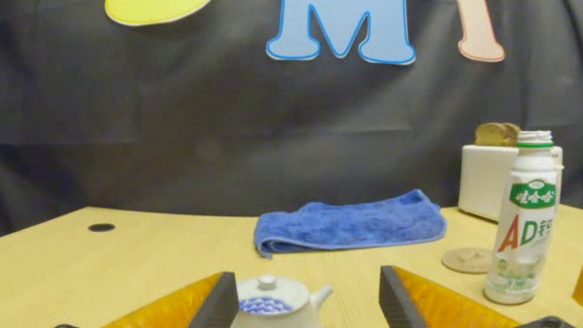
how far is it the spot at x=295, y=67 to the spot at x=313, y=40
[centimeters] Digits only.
8
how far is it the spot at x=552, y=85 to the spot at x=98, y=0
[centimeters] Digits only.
130
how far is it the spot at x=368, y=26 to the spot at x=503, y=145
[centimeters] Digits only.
43
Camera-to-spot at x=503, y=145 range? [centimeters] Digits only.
53
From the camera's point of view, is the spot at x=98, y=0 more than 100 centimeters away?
Nope
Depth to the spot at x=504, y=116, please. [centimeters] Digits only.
69
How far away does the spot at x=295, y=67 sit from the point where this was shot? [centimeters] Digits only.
66
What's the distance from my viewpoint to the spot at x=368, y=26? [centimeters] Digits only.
65
